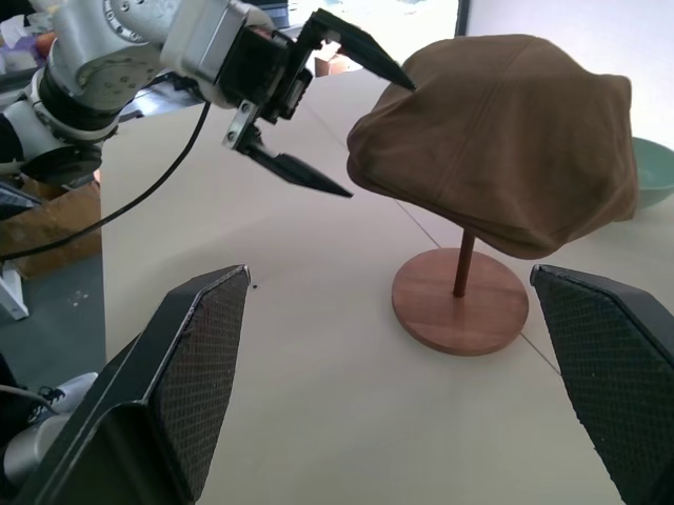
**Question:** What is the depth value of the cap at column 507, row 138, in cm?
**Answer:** approximately 26.2 centimeters

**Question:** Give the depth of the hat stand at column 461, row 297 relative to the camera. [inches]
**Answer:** approximately 16.3 inches

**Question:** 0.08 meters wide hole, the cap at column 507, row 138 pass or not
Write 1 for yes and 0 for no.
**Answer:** 0

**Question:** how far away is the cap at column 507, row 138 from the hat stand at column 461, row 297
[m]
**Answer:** approximately 0.193 meters

